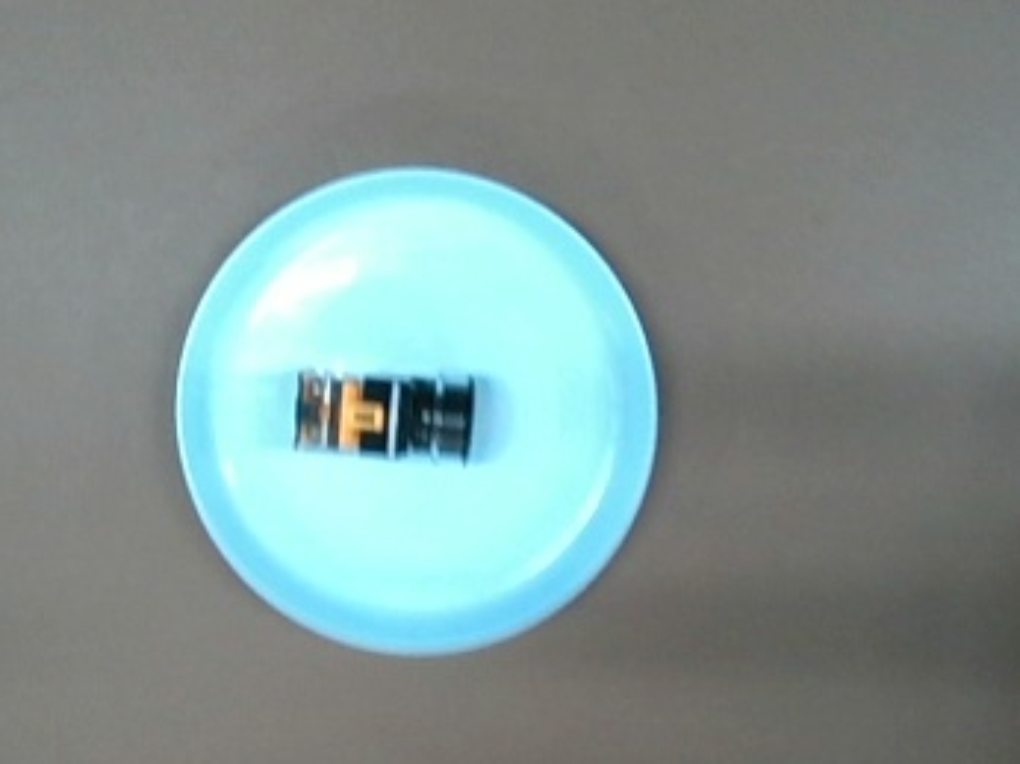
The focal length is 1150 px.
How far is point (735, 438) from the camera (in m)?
0.46
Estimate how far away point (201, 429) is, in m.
0.45
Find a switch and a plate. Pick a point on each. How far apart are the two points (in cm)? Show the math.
Switch: pixel (390, 411), depth ≈ 42.4 cm
Plate: pixel (420, 567), depth ≈ 46.6 cm
Difference in the image plane ≈ 5.9 cm
Depth difference = 46.6 - 42.4 = 4.2 cm
Distance = √(difference in the image plane² + depth difference²) = √(5.9² + 4.2²) = 7.2 cm
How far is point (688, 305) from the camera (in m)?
0.45
